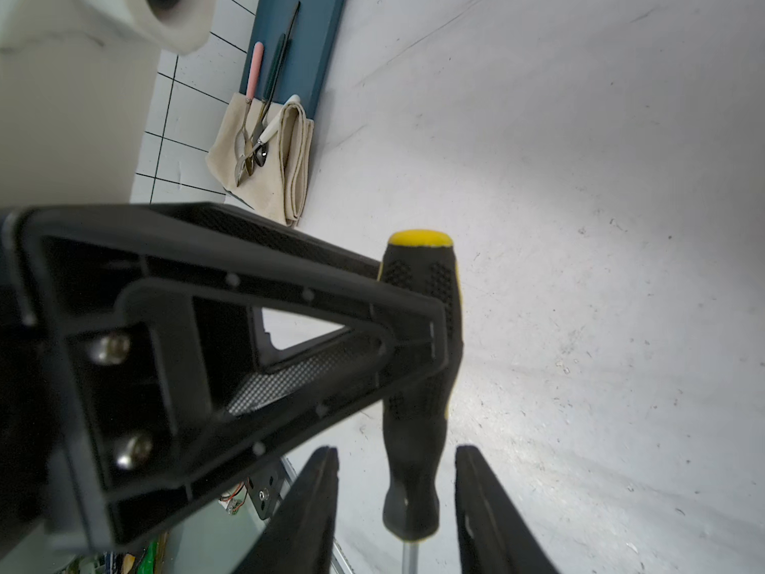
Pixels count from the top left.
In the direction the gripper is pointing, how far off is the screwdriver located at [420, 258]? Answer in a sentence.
The approach depth from the fingertips to the screwdriver located at [420, 258] is about 2.1 centimetres.

